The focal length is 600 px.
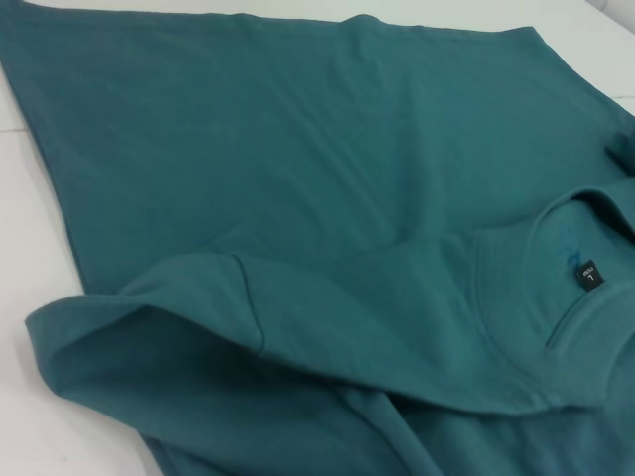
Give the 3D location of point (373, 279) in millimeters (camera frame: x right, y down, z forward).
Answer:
(32, 19, 307)

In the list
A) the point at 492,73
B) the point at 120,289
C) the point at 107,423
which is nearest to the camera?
the point at 107,423

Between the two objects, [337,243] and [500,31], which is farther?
[500,31]

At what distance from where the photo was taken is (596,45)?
722 millimetres

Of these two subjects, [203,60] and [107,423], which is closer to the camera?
[107,423]

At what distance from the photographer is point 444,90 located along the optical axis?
49.9cm

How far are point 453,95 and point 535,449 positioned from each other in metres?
0.316

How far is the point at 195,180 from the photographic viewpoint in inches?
12.75

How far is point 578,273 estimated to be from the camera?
0.365 m

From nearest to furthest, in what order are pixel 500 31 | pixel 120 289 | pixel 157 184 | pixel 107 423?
pixel 107 423, pixel 120 289, pixel 157 184, pixel 500 31

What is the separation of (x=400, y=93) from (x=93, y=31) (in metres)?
0.225

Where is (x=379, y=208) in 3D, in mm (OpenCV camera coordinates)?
(40, -19, 356)

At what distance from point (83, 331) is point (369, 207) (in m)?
0.181

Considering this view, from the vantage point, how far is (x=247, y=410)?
0.233 m

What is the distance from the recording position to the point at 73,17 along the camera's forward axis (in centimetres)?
40.8

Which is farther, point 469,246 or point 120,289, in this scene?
point 469,246

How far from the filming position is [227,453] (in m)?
0.217

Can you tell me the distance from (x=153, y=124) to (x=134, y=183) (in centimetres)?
5.6

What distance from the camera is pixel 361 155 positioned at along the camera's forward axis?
0.391 meters

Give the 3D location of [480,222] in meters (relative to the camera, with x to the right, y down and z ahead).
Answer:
(0.105, -0.012, 0.375)

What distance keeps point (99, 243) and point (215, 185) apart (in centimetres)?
7.4

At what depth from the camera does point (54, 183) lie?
11.52 inches

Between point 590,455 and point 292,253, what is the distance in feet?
0.538
